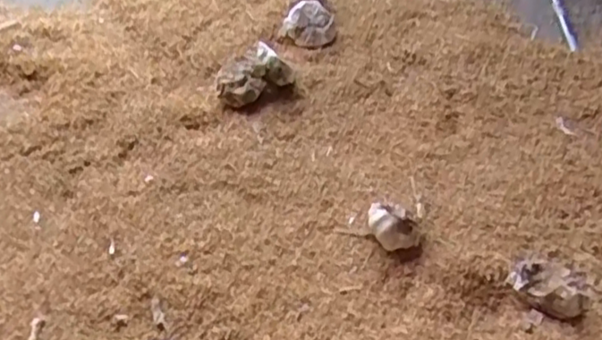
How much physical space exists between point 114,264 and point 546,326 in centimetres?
49.7

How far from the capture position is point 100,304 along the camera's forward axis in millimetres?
745

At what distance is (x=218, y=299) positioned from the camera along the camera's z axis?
0.75 metres

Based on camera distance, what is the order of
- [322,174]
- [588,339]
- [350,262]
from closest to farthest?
1. [588,339]
2. [350,262]
3. [322,174]

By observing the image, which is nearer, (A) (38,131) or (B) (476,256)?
(B) (476,256)

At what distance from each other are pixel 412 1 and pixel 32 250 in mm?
726

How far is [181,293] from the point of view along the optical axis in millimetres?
752

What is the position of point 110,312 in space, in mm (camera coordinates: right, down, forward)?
(-213, 160, 738)

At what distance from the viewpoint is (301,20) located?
3.297 feet

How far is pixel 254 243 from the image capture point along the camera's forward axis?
31.77 inches

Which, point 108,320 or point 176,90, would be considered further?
point 176,90

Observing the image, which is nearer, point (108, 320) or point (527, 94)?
point (108, 320)

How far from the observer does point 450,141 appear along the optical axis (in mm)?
929

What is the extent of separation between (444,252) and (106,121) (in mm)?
486

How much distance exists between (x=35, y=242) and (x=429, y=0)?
748mm

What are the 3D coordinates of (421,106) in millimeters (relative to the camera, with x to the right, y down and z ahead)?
(177, -94, 966)

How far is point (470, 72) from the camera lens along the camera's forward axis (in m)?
1.02

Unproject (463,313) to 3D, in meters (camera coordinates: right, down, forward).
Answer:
(0.185, 0.163, 0.751)

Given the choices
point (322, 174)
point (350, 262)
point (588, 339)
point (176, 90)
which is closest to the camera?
point (588, 339)

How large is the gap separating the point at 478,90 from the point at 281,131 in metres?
0.31

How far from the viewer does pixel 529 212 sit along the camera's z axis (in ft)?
2.77

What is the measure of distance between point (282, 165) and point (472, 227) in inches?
10.20

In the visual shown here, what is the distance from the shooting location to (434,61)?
3.363ft
